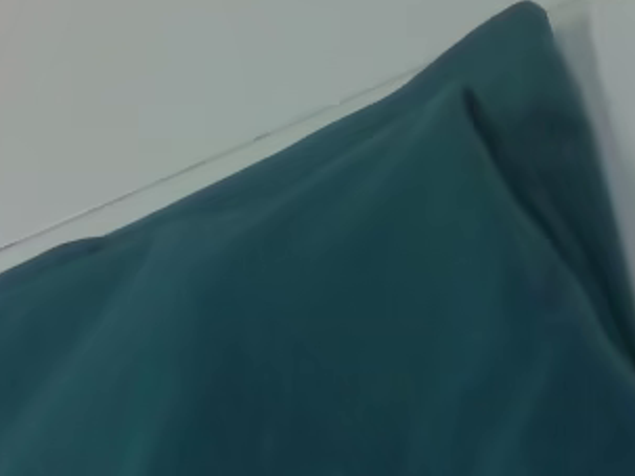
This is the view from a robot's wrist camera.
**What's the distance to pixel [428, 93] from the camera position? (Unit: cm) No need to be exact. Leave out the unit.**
36

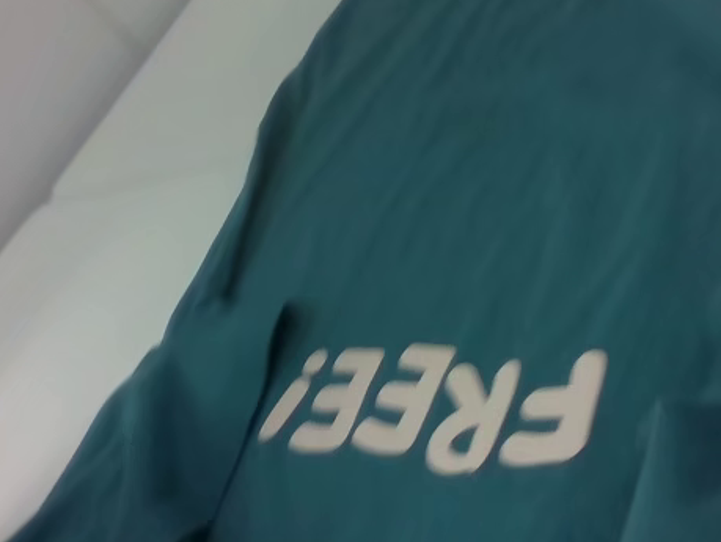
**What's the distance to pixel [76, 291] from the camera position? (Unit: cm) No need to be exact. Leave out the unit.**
73

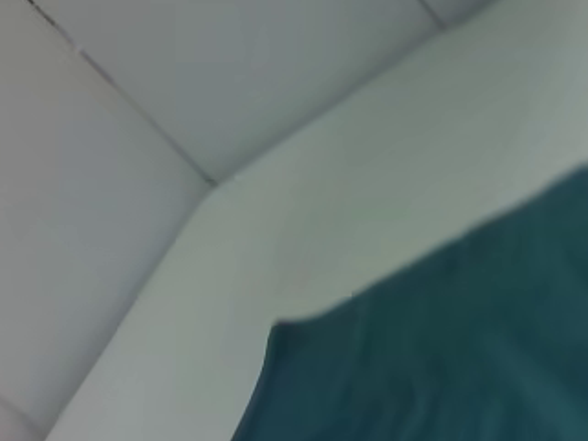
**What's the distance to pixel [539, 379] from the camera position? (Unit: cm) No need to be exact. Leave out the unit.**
51

